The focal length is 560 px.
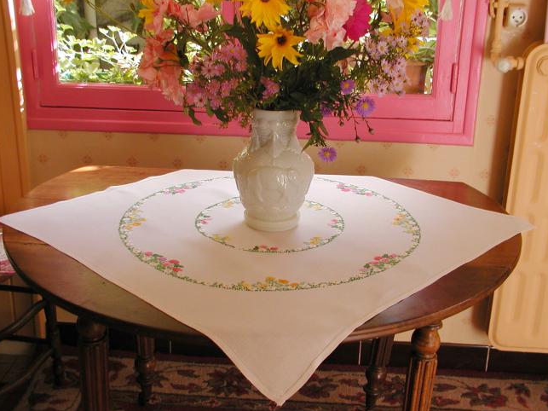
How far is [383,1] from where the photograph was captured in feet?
3.80

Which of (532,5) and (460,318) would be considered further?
(460,318)

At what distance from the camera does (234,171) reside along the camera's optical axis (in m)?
1.26

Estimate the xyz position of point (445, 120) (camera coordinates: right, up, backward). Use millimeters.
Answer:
(590, 292, -1945)

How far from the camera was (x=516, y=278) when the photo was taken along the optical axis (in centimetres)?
195

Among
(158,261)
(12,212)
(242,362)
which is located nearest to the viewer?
(242,362)

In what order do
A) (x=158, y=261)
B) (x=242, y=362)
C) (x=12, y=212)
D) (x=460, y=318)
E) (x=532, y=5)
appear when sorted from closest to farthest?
1. (x=242, y=362)
2. (x=158, y=261)
3. (x=12, y=212)
4. (x=532, y=5)
5. (x=460, y=318)

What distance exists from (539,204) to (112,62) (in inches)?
60.9

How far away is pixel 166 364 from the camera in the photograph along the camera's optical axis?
2.17m

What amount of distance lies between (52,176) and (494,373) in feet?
6.00

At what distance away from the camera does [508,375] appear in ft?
7.09

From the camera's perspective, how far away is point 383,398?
2.00m

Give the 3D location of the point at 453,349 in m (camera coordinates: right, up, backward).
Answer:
(0.69, -0.55, -2.16)

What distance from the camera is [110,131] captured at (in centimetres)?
202

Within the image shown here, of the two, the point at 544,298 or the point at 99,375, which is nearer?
the point at 99,375

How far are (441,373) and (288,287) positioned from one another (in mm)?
1415

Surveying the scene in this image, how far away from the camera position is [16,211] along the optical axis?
1333mm

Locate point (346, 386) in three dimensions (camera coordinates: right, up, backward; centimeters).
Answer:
(26, -66, -206)

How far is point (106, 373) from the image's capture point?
3.62 ft

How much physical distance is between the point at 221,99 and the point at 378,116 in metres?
0.99

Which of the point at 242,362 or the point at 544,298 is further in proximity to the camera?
the point at 544,298

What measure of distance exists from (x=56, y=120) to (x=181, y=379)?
1.04 metres

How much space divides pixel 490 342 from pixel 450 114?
0.83 m
